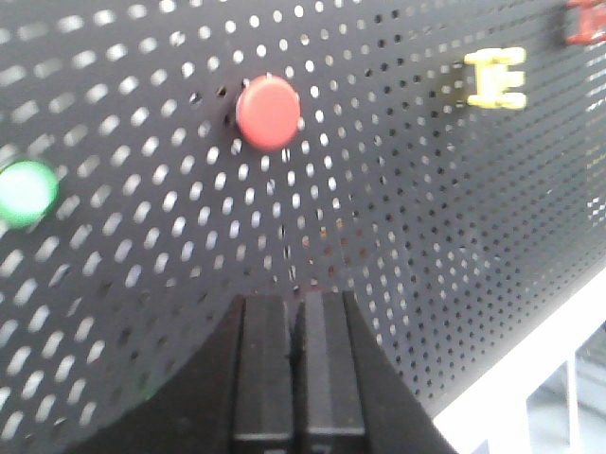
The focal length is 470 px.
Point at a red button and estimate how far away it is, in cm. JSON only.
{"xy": [268, 111], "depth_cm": 25.1}
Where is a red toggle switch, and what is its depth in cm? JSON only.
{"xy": [592, 14], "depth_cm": 43.8}
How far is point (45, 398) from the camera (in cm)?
24.3
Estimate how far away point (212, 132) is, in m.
0.26
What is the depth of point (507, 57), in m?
0.33
